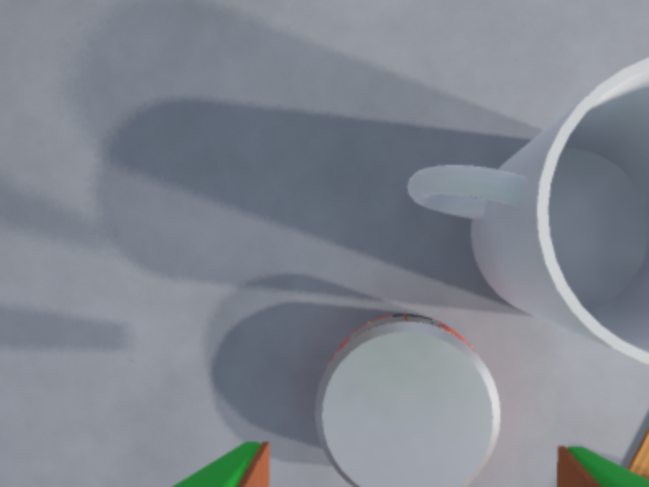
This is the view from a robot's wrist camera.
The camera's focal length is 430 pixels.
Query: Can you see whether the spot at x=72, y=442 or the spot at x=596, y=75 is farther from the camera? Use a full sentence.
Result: Seen from the camera, of the spot at x=72, y=442 and the spot at x=596, y=75 the further one is the spot at x=72, y=442.
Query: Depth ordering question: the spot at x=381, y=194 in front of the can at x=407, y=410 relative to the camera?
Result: Nope.
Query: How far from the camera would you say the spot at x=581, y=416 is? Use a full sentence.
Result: Along the camera's viewing axis, the spot at x=581, y=416 is 20.8 cm out.
